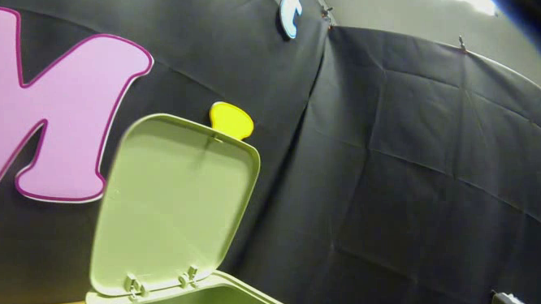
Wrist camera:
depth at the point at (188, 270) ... 11 inches
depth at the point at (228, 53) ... 22 inches
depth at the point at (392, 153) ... 34 inches
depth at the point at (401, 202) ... 33 inches
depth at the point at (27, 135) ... 10 inches
